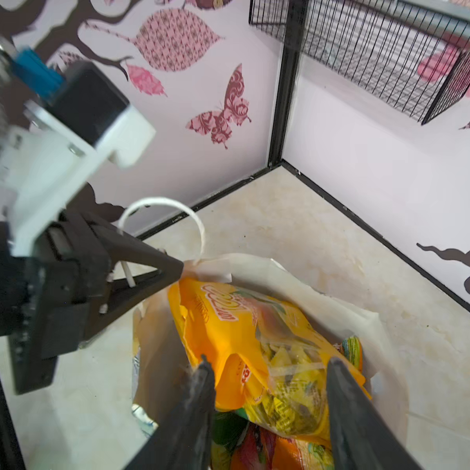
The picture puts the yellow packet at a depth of 19.3 centimetres.
